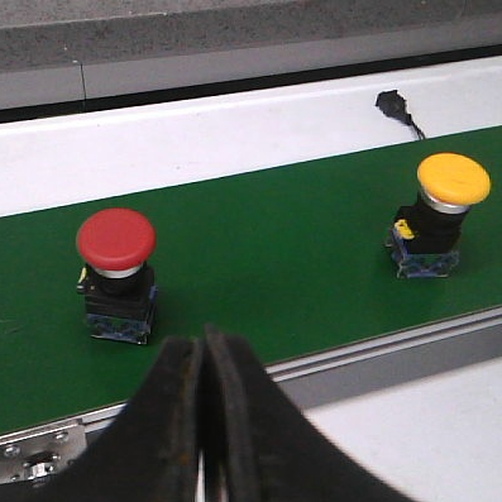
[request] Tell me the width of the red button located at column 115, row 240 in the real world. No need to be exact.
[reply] 37 millimeters
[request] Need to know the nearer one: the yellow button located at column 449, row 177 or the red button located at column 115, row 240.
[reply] the red button
